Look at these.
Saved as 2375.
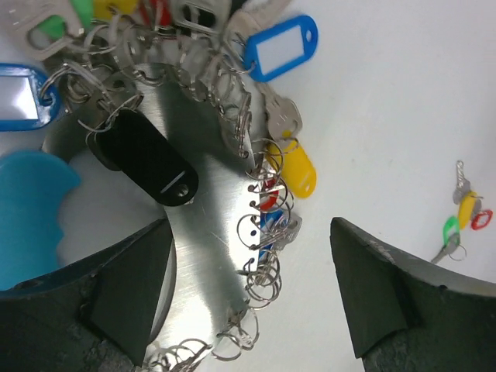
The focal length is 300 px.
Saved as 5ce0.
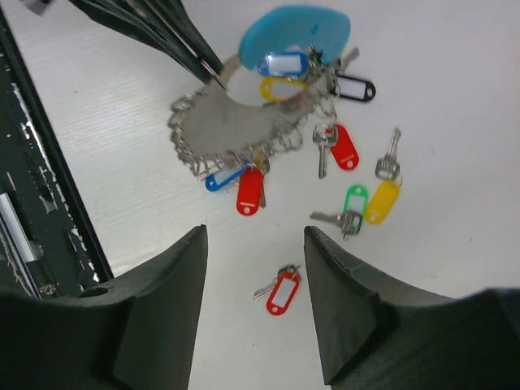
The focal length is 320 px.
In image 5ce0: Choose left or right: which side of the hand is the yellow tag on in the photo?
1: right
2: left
1: right
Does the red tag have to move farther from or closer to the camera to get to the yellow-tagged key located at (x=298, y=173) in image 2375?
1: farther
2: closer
2: closer
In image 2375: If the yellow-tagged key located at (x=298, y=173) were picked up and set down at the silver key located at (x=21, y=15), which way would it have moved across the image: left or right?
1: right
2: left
2: left
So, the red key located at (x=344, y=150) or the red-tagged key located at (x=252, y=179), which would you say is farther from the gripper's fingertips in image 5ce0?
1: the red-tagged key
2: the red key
2: the red key
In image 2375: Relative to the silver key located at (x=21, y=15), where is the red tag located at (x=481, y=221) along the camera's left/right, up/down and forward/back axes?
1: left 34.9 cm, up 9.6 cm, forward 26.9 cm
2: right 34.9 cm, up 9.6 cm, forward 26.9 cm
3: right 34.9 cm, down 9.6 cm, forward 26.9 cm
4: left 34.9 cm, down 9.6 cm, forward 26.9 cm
3: right 34.9 cm, down 9.6 cm, forward 26.9 cm
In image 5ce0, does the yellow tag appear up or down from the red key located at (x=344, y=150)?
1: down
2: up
2: up
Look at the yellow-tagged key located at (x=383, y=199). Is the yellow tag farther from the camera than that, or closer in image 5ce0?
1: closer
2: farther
1: closer
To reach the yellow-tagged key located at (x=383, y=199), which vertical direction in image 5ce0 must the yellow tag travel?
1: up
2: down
2: down
